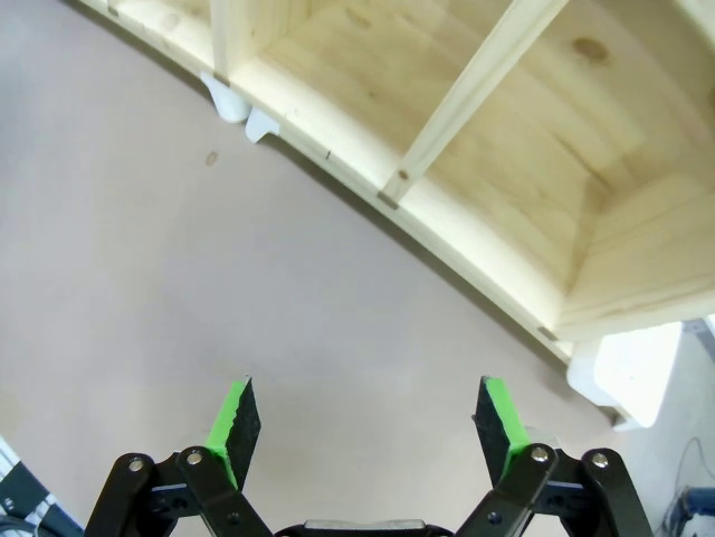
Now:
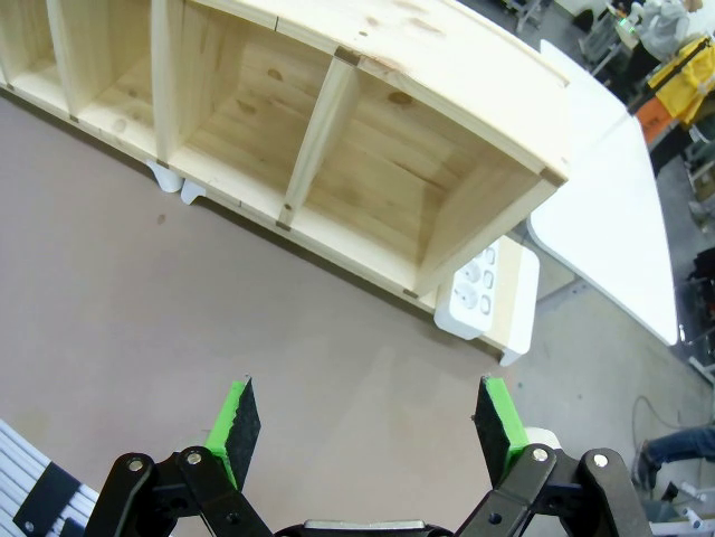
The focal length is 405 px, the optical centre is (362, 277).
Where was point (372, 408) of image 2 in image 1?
[455, 474]
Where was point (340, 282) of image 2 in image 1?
[451, 291]
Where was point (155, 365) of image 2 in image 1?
[169, 370]
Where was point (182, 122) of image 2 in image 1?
[257, 21]
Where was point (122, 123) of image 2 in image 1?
[174, 19]
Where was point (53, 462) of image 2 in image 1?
[22, 463]
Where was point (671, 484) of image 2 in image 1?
[695, 534]
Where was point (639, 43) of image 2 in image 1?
out of view
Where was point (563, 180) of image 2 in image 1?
out of view
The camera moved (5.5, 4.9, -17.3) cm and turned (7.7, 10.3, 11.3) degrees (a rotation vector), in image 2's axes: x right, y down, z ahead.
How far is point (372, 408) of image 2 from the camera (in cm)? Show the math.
In image 1: (455, 474)
Lens distortion: too large to triangulate
Depth ≈ 51.5 cm
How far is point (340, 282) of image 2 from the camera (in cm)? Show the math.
In image 1: (451, 291)
Lens distortion: small
Corrected for the turn = (451, 291) rotated by (-7.7, -10.3, -11.3) degrees = (384, 334)
Shift in y = 334 − 282 = 52 px
Pixels from centre = 334 − 277 = 57 px
Depth = (focal length × move down − pixels from centre × move ahead) ÷ shift = (405 × 4.9 − 57 × (-17.3)) ÷ 52 = (1984.5 − (-986.1)) ÷ 52 = 2970.6 ÷ 52 = 57.1 cm
